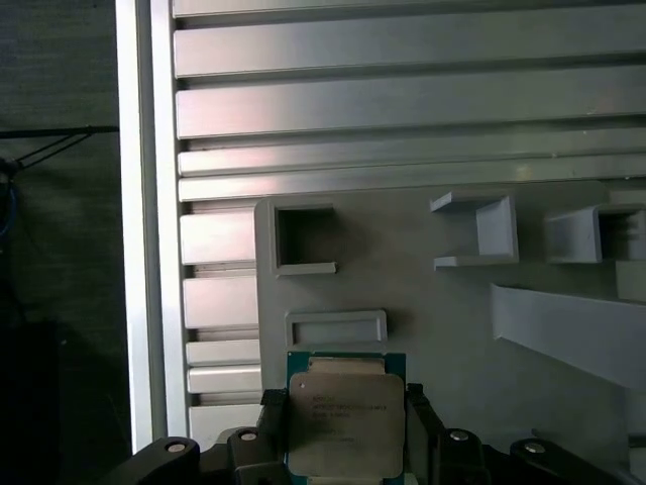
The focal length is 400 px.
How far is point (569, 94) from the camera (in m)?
0.252
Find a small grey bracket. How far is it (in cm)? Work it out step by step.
Pixel: (593, 234)
Endpoints: (595, 205), (595, 263)
Size in the image = 263 - 205 = 58 px
True size ≈ 3.0 cm
Distance from the camera = focal length · true size / size in the image = 400 · 3.0 / 58 = 20.7 cm
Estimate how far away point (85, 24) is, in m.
1.155
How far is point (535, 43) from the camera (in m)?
0.253
